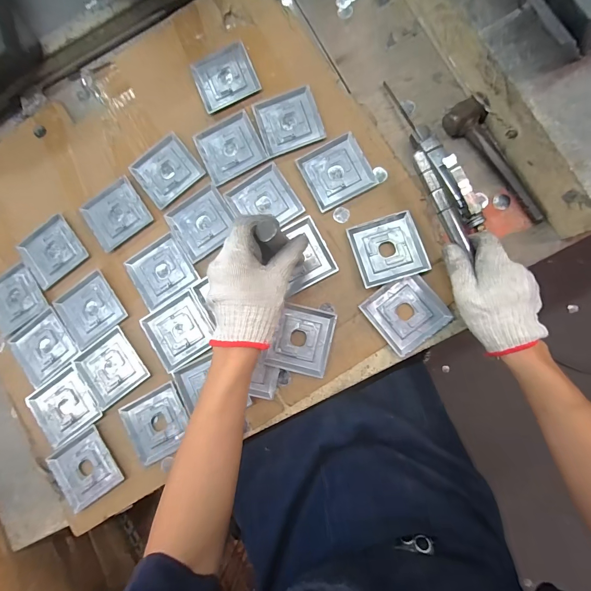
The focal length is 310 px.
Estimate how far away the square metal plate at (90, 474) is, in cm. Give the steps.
Opposite edges: (58, 487), (111, 452)
Actual size ≈ 9.4 cm
Apparent size = √((111 - 58)² + (487 - 452)²) = 64 px
Distance = focal length × actual size / apparent size = 310 × 9.4 / 64 = 45.5 cm
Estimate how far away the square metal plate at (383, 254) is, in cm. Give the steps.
Opposite edges: (356, 261), (420, 238)
Actual size ≈ 9.5 cm
Apparent size = √((420 - 356)² + (261 - 238)²) = 68 px
Distance = focal length × actual size / apparent size = 310 × 9.5 / 68 = 43.3 cm
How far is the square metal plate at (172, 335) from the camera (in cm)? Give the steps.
Opposite edges: (152, 349), (208, 312)
Actual size ≈ 9.9 cm
Apparent size = √((208 - 152)² + (349 - 312)²) = 67 px
Distance = focal length × actual size / apparent size = 310 × 9.9 / 67 = 45.8 cm
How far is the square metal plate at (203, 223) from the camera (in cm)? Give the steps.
Opposite edges: (178, 238), (227, 206)
Actual size ≈ 8.8 cm
Apparent size = √((227 - 178)² + (238 - 206)²) = 59 px
Distance = focal length × actual size / apparent size = 310 × 8.8 / 59 = 46.2 cm
